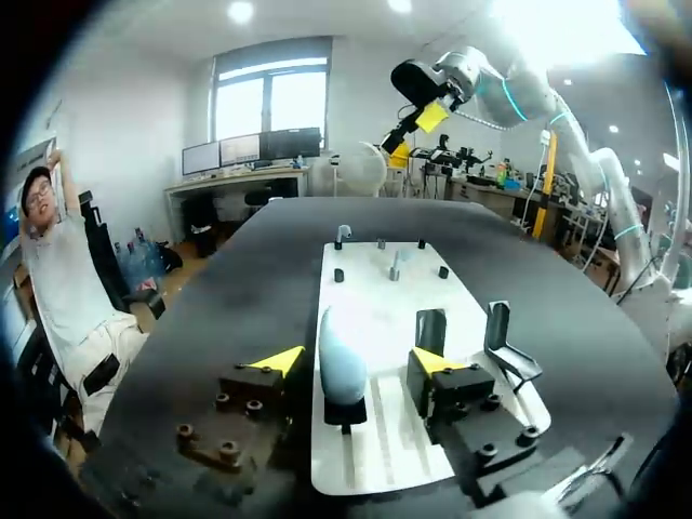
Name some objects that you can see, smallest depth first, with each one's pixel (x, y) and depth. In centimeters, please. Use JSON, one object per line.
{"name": "white board", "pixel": [393, 450], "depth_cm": 9.1}
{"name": "black metal bracket", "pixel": [521, 364], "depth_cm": 11.2}
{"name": "white round fan", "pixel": [360, 170], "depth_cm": 125.6}
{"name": "black office chair", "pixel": [256, 200], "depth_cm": 175.9}
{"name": "white desk", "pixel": [221, 181], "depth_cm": 177.7}
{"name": "computer monitor", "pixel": [204, 157], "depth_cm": 191.5}
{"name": "computer monitor", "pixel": [239, 149], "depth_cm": 200.3}
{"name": "computer monitor", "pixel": [305, 142], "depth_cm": 208.4}

